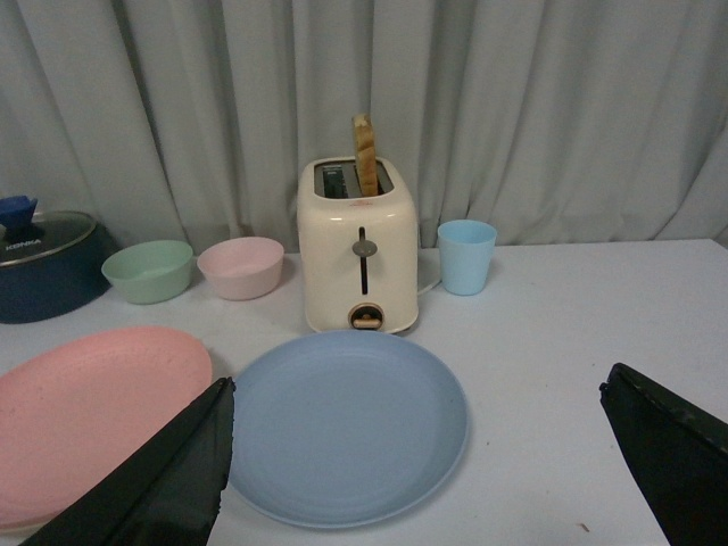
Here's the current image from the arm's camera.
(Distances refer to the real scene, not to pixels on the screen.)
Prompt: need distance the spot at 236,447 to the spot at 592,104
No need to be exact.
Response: About 0.60 m.

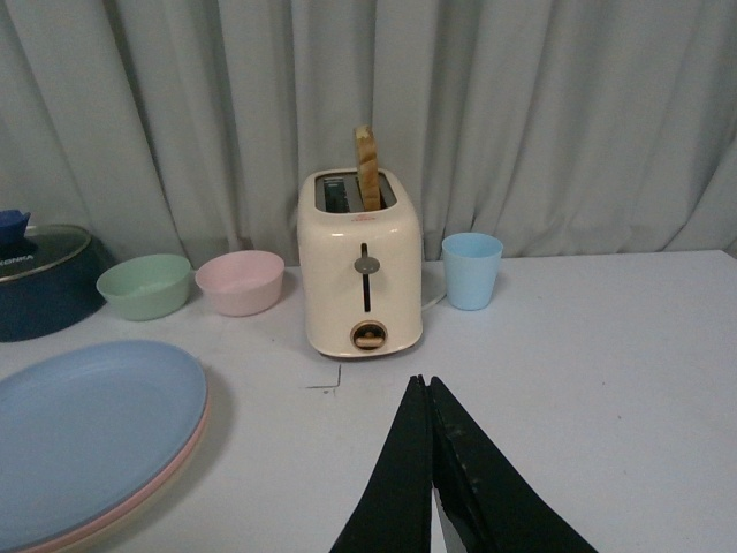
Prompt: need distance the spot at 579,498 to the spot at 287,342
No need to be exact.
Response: About 0.35 m.

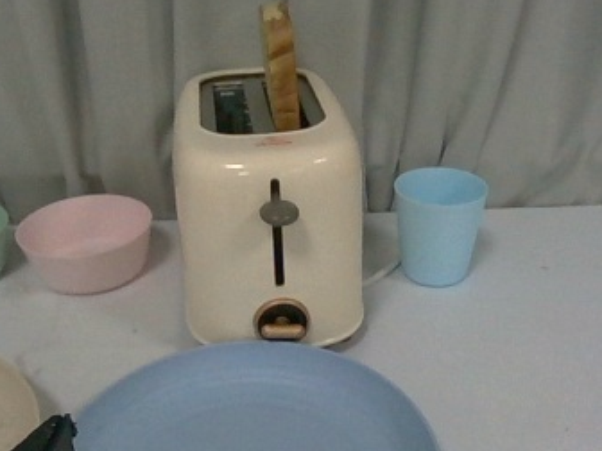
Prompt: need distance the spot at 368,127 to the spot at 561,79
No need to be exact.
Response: About 0.18 m.

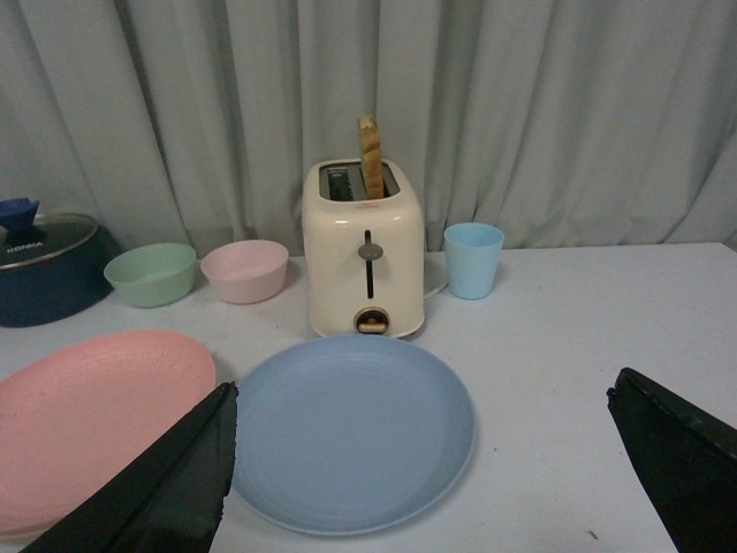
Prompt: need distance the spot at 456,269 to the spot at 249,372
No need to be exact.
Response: About 0.30 m.

